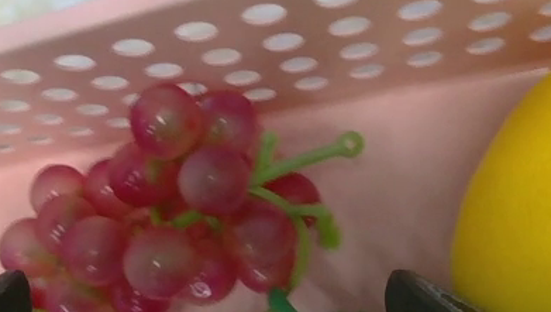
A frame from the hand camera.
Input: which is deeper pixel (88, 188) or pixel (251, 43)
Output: Pixel (88, 188) is the farther one.
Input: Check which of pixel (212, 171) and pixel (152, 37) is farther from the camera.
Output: That's pixel (212, 171).
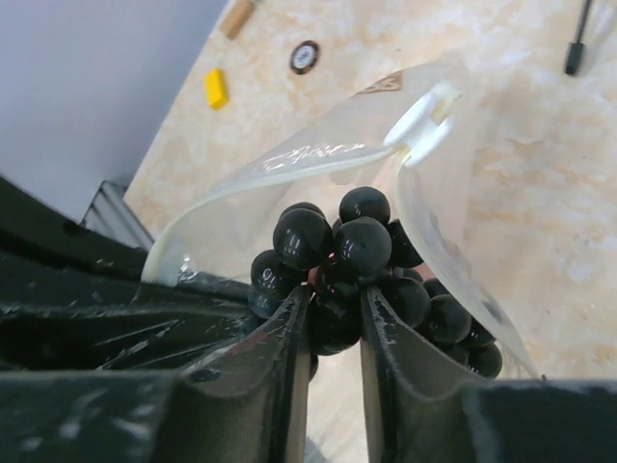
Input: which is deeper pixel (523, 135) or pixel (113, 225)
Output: Pixel (113, 225) is the farther one.
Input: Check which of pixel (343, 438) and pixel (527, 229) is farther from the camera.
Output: That's pixel (343, 438).
